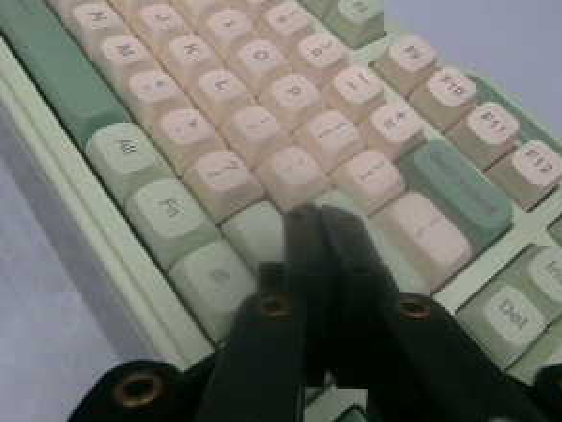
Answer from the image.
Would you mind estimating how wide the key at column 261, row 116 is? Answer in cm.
1.7 centimeters
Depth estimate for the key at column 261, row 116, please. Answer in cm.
13.0 centimeters
